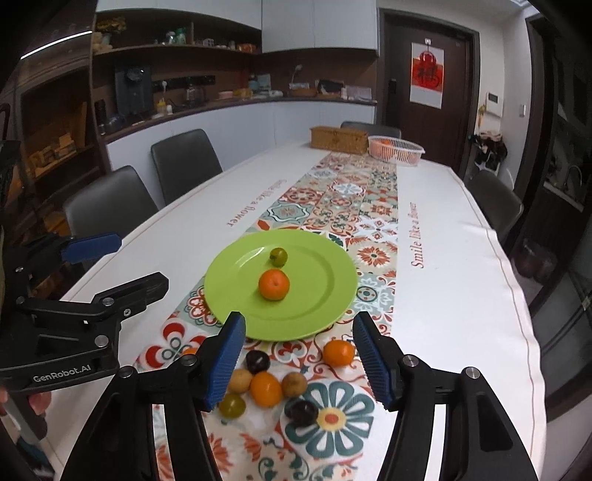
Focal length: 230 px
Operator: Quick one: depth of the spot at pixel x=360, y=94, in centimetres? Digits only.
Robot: 165.0
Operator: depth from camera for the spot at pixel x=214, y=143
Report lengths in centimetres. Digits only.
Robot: 126.0
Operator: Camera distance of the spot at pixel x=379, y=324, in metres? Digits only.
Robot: 0.278
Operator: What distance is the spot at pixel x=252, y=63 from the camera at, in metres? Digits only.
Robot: 1.753
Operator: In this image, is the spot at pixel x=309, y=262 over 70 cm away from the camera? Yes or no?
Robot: No
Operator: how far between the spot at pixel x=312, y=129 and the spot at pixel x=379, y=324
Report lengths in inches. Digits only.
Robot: 37.5
